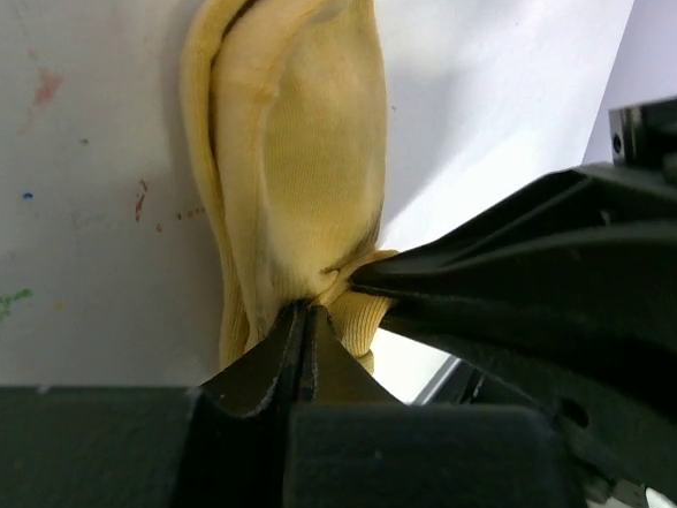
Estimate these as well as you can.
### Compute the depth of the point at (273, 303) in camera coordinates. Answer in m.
roughly 0.128 m

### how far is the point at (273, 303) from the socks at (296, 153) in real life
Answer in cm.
roughly 4.2 cm

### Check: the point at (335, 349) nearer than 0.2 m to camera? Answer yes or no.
yes

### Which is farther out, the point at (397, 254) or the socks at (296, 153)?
the point at (397, 254)

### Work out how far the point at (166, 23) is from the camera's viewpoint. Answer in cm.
roughly 8.5 cm

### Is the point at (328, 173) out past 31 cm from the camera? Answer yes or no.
no

